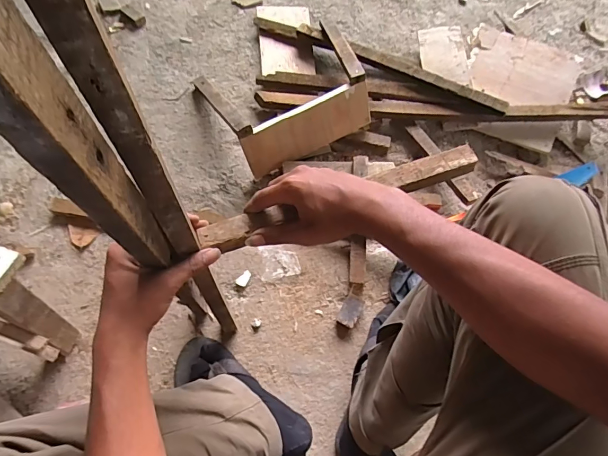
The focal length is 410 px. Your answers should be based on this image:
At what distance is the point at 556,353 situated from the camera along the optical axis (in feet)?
0.975

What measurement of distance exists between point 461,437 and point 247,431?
0.292 meters

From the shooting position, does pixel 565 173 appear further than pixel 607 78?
No

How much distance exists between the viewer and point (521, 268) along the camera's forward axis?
32.1cm

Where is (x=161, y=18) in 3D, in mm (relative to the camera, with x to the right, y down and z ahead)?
(-363, -536, 1043)

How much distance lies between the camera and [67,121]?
182 mm

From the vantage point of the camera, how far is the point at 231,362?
2.200 feet

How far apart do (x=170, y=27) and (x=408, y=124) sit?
0.644m

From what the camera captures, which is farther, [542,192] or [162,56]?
[162,56]

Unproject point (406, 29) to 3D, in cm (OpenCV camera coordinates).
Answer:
(26.9, -52.0, 106.7)

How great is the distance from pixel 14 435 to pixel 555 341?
0.443 m

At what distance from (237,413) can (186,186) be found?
48.4 cm

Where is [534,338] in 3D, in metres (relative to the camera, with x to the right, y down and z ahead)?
(0.174, 0.083, 0.307)

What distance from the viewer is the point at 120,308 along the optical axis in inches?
14.34

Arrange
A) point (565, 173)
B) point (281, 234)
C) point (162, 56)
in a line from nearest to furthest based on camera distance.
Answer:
1. point (281, 234)
2. point (565, 173)
3. point (162, 56)

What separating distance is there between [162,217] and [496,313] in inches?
11.10

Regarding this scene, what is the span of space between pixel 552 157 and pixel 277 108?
2.065 feet

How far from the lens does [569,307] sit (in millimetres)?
293

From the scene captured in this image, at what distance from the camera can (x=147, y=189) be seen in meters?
0.300

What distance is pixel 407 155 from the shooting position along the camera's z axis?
924 millimetres

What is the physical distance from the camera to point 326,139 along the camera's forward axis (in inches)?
34.84

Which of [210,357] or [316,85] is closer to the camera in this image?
[210,357]

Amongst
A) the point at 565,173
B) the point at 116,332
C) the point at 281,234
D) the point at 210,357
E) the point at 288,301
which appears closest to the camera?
the point at 116,332
